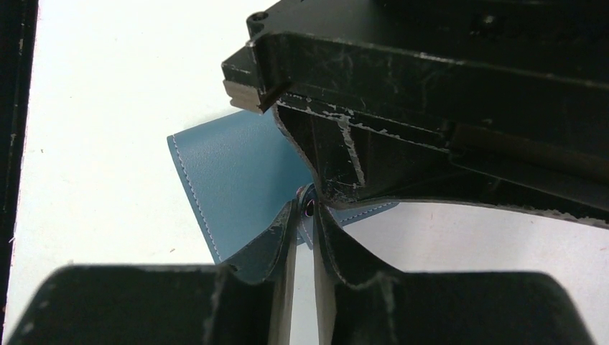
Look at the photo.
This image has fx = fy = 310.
Q1. Say whether the surface at (594, 302) sits closer to the lens than the surface at (28, 19) does. Yes or no?
A1. no

Q2. the surface at (87, 94) further than 6.4 cm from cam
Yes or no?
A2. yes

Q3. How far is the surface at (594, 302) from the surface at (268, 113)?
A3. 36.9 cm

Q4. distance the surface at (88, 67) and the surface at (452, 196)
A4. 15.5 cm

Q5. What's the distance from my viewpoint to the surface at (268, 113)?
A5. 14.3 cm

Q6. which is deeper the surface at (88, 67) or the surface at (452, 196)
A6. the surface at (88, 67)

Q7. what depth is the surface at (277, 141) at
A7. 14.5 cm

